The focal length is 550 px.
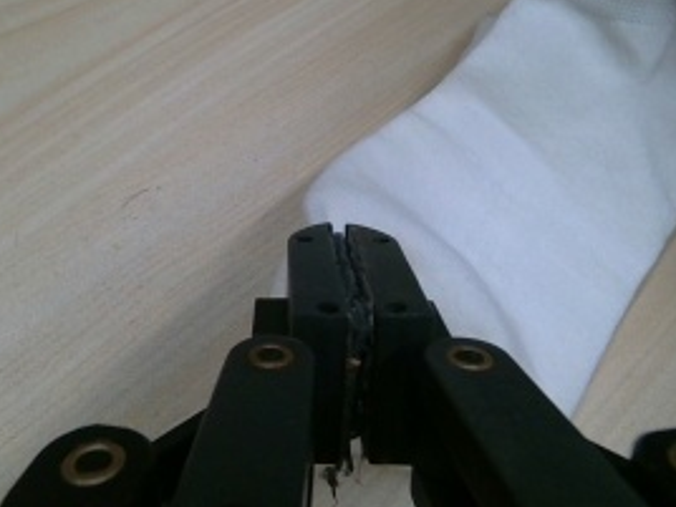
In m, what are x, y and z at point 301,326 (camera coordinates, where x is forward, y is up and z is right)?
(0.077, -0.010, -0.005)

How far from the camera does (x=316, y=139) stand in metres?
0.171

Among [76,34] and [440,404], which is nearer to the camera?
[440,404]

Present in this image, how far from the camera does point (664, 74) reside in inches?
6.95

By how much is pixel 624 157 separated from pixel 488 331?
0.266 feet

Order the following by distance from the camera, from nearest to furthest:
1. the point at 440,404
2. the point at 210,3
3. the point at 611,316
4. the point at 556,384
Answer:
the point at 440,404, the point at 556,384, the point at 611,316, the point at 210,3

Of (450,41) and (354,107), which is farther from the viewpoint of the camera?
(450,41)

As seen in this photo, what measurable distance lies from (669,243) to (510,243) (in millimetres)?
65

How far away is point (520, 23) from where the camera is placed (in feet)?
0.562

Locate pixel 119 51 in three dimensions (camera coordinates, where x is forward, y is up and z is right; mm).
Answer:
(168, 65, -70)

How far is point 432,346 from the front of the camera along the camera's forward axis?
73 millimetres

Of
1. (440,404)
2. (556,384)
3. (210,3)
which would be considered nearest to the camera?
(440,404)

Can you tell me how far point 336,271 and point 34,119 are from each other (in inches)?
4.54

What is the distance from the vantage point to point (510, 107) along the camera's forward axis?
170mm

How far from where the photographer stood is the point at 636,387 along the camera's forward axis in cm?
15.9

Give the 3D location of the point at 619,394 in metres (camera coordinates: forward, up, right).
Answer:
(0.156, -0.039, 0.076)

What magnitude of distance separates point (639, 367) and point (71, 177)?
168 millimetres

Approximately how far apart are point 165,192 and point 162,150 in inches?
0.58

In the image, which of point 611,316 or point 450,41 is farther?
point 450,41

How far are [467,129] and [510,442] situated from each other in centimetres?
12.5

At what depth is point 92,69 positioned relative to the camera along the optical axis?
0.163m

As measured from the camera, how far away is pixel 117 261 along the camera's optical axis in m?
0.139

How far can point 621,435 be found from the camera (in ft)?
0.495
